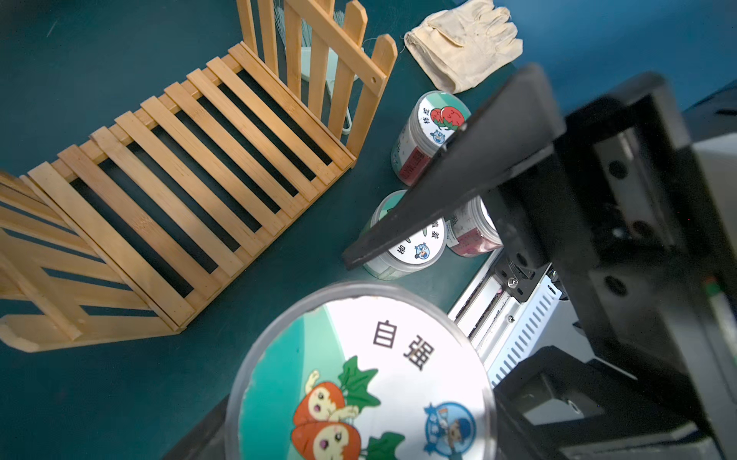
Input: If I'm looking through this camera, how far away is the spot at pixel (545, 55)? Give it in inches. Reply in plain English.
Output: Looking through the camera, the spot at pixel (545, 55) is about 19.4 inches away.
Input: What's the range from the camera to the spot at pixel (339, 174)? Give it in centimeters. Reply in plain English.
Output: The estimated depth of the spot at pixel (339, 174) from the camera is 33.7 centimeters.
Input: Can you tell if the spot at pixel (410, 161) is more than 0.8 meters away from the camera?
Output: no
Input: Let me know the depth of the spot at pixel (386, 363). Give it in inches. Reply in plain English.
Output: From the lens, the spot at pixel (386, 363) is about 2.9 inches away.
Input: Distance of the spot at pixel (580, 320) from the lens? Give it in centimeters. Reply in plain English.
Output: The distance between the lens and the spot at pixel (580, 320) is 13.3 centimeters.
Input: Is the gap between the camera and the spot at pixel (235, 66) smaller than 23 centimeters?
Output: no
